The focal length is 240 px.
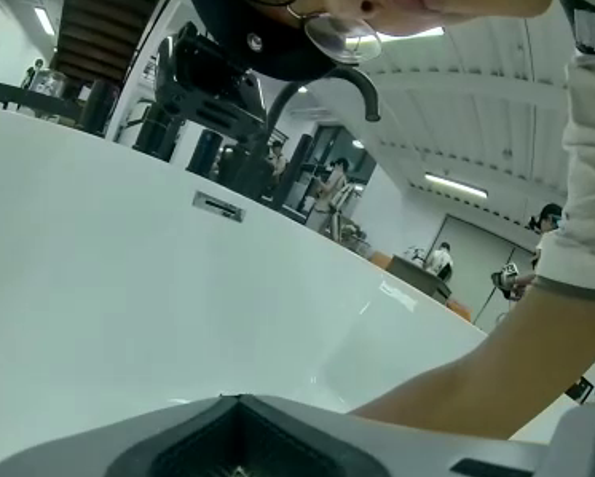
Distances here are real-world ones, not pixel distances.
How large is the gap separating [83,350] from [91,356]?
2.2cm

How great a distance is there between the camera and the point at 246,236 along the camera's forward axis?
49.0cm

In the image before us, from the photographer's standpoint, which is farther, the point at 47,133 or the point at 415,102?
the point at 415,102

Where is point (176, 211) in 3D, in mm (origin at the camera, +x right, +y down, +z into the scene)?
(-201, -52, 376)

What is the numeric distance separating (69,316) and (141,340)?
0.149 m

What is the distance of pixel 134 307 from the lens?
1.170ft

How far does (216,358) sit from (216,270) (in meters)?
0.237

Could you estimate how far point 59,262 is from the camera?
255 millimetres

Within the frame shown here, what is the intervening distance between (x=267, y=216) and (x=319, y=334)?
471 mm

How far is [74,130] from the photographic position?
24.0 centimetres

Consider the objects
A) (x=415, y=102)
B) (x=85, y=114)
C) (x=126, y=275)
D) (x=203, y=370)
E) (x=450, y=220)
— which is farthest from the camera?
(x=450, y=220)

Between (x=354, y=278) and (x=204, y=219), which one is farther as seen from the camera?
(x=354, y=278)

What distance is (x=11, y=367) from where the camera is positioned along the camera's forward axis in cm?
19.3

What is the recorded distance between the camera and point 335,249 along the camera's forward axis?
28.12 inches

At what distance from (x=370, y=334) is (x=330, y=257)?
0.368m

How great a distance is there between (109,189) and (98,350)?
1.000 ft

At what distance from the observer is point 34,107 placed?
1.164m

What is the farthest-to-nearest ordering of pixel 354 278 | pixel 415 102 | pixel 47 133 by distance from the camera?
pixel 415 102, pixel 354 278, pixel 47 133

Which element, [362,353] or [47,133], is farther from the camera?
[362,353]

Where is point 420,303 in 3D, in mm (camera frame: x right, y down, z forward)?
(423, 205, 796)

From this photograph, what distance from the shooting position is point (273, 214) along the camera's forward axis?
1.721 ft

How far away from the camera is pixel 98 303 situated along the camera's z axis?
1.008ft

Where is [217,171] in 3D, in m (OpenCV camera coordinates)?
(-0.723, -0.653, 2.193)
